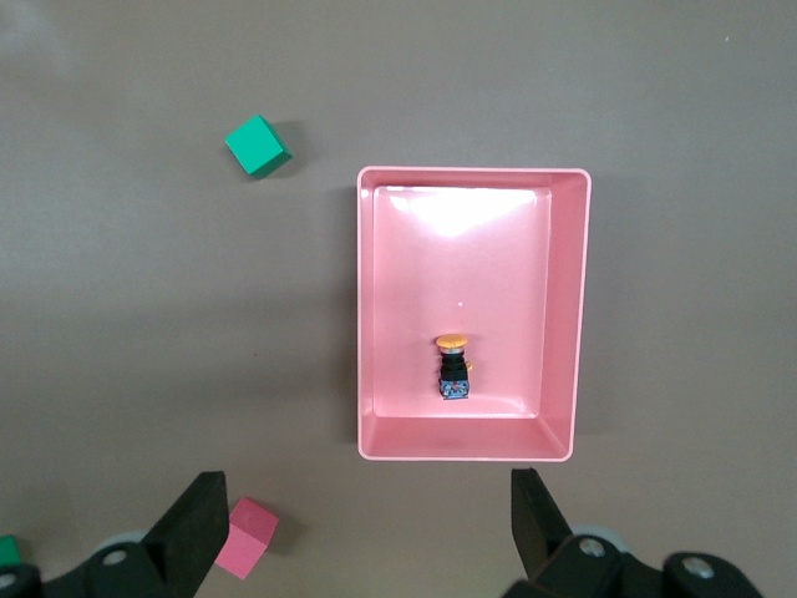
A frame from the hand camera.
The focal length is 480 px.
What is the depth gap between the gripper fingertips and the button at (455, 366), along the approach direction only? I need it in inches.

Roughly 16.7 in ahead of the tips.

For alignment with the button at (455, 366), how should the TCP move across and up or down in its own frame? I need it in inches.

It's 3.2 in right and 2.8 in down.

